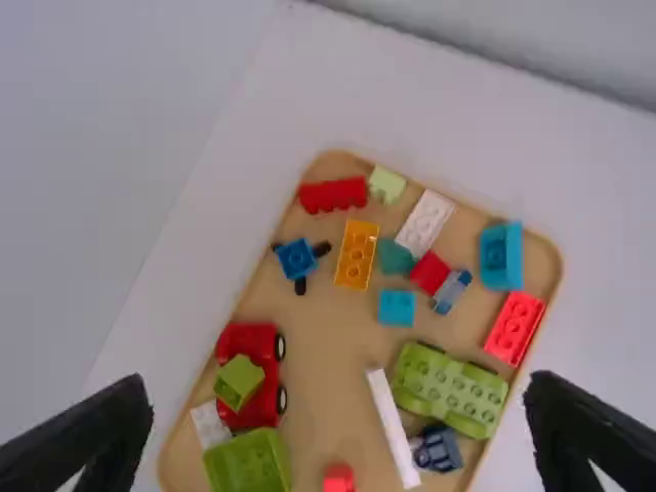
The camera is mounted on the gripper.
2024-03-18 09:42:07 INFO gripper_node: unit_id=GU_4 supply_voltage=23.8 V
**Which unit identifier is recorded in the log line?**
The identifier is GU_4.

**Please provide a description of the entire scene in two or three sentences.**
A tan tray with rounded corners rests on a pale surface and holds an assortment of toy building bricks in red, blue, green, white and other colours. A red toy vehicle with black wheels is among the pieces on the left side of the tray. Dark gripper fingers are visible at the lower left and lower right edges of the view.

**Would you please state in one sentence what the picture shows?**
The picture shows a tan tray of colourful toy building bricks on a pale surface, viewed from above between two dark gripper fingers.

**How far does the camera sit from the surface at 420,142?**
415 mm

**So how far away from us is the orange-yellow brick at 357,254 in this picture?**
383 mm

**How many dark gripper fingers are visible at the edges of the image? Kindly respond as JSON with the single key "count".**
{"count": 2}

